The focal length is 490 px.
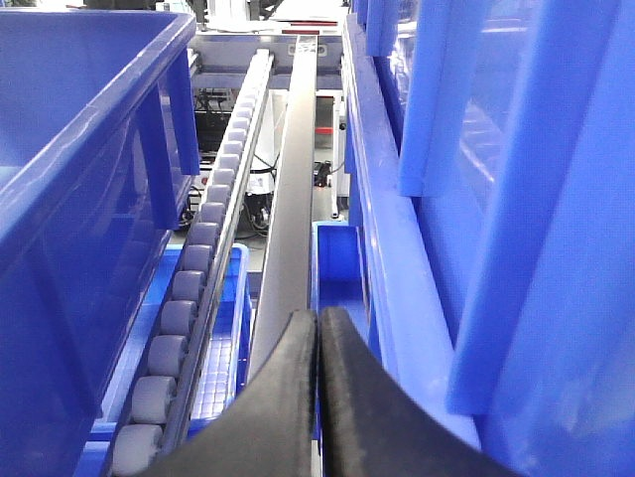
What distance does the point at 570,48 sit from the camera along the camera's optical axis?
72mm

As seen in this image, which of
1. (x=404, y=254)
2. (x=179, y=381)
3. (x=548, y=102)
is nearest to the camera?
(x=548, y=102)

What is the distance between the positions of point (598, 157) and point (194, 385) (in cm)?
34.1

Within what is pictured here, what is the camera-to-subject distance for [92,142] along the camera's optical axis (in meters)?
0.254

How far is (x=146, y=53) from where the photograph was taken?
1.198 ft

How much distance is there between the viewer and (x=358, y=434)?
6.8 cm

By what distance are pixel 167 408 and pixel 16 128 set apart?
0.370 metres

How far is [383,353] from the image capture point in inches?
5.94

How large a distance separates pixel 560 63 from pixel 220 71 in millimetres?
973

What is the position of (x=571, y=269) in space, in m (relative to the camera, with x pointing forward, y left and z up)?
(0.081, -0.042, -0.008)

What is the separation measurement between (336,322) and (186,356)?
0.929ft

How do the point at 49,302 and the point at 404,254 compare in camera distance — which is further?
the point at 49,302

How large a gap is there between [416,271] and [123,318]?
25.1cm

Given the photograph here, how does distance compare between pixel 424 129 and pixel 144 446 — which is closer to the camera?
pixel 424 129

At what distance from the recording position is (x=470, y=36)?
0.519ft

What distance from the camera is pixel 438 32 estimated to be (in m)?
0.168

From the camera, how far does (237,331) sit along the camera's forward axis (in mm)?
1012

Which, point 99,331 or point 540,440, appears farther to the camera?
point 99,331

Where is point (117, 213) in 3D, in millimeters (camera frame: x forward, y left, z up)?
(329, 133, 6)

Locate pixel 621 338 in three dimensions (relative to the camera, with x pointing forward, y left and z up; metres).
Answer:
(0.097, -0.060, -0.023)

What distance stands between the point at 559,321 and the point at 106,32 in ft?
1.621

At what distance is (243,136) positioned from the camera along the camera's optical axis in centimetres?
61.8

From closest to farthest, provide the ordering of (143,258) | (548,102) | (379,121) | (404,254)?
(548,102)
(404,254)
(379,121)
(143,258)
